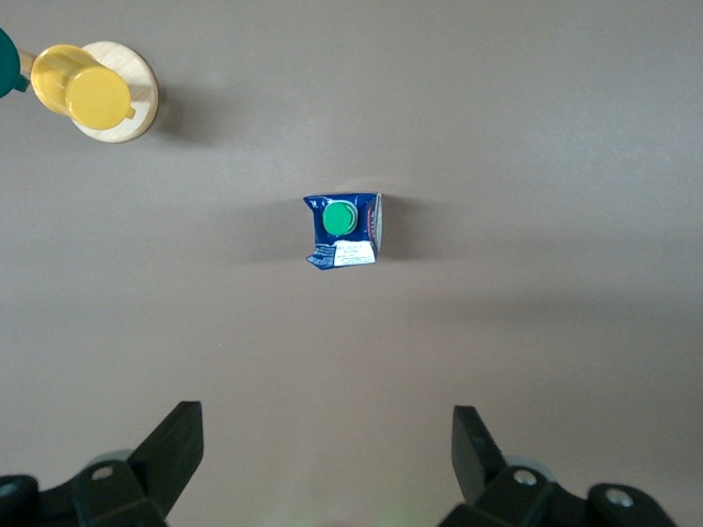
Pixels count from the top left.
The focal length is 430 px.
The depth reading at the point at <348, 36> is 0.555 m.
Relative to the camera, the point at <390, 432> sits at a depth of 0.652 m.
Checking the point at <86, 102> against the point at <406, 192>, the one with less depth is the point at <86, 102>.
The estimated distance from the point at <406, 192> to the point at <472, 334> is 0.225 m.
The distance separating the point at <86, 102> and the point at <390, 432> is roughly 0.580 m.
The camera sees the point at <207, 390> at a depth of 0.660 m.
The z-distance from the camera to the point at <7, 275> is 0.645 m.
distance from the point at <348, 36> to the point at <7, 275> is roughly 0.617 m
